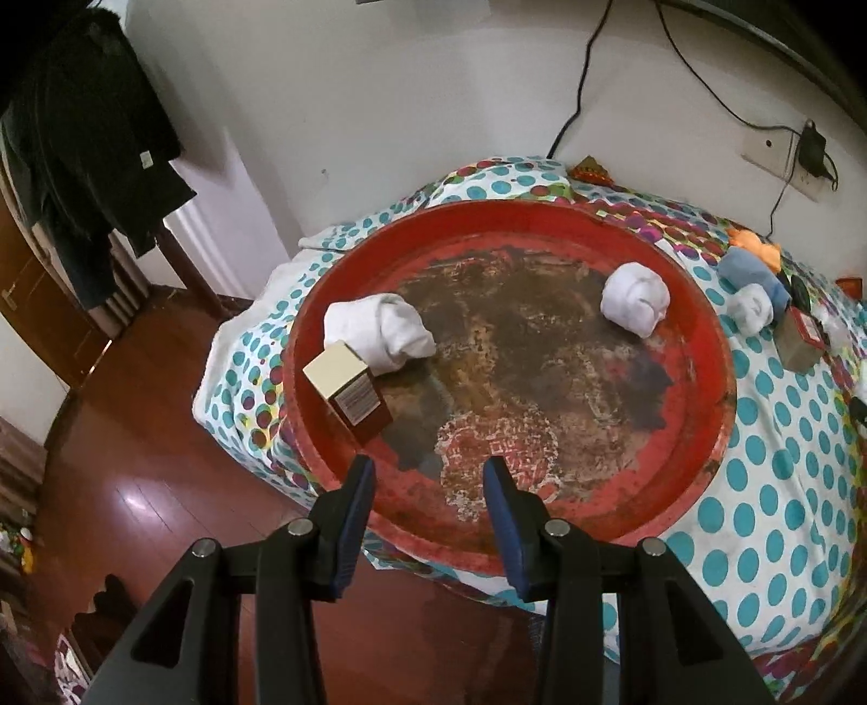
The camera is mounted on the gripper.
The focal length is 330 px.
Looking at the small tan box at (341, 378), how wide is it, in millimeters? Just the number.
28
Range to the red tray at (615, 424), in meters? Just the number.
0.189
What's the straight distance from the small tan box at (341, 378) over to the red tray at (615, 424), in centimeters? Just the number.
17.0
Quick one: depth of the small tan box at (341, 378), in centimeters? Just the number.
16.6
